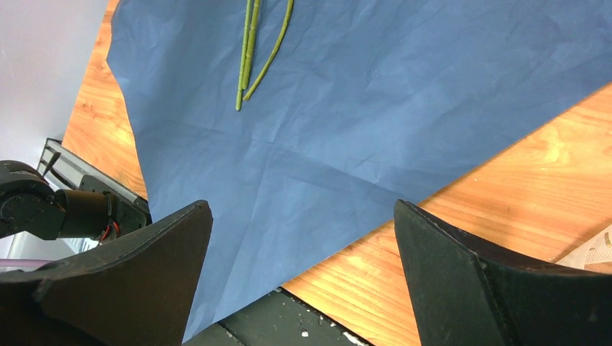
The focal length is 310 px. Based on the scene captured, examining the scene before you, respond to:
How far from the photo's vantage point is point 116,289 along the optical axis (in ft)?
0.250

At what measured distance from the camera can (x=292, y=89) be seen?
30.9cm

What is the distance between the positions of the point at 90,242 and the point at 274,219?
0.340 meters

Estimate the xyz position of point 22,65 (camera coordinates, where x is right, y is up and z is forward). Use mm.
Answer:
(-502, 188, 548)

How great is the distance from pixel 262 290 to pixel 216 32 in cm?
30.8

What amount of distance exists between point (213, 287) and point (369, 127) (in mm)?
208

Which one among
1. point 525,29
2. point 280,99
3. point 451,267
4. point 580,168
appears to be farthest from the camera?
point 280,99

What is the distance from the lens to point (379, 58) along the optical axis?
0.855 ft

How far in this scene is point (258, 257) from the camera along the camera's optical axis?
282mm

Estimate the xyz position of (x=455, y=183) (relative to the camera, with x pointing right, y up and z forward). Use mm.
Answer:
(108, -9, 217)

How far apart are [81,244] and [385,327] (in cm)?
47.0

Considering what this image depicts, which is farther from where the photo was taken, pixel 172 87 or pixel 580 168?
pixel 172 87

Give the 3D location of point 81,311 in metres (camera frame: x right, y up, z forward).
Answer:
(-0.046, -0.029, 0.064)

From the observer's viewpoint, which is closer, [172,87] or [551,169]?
[551,169]

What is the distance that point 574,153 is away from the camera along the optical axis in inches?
7.28

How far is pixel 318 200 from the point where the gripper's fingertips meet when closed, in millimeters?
120

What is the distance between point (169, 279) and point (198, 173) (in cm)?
25.8

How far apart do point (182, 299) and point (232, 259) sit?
0.602 ft

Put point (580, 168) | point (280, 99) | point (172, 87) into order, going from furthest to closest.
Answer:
point (172, 87)
point (280, 99)
point (580, 168)

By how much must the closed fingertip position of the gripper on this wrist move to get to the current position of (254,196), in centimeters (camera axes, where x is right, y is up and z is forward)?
(-4.2, -0.7, 15.6)

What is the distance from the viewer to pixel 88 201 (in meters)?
0.394

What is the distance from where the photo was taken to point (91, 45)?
60.4cm

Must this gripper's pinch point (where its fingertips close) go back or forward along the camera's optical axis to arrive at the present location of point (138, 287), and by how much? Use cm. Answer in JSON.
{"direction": "back", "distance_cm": 6.3}

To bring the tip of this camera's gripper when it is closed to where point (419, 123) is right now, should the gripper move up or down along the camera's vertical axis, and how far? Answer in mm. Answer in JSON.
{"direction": "up", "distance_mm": 54}

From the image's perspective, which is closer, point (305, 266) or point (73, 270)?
point (73, 270)

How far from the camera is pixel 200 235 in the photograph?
13.6 cm

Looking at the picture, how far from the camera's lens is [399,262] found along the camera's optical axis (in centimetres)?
22.8
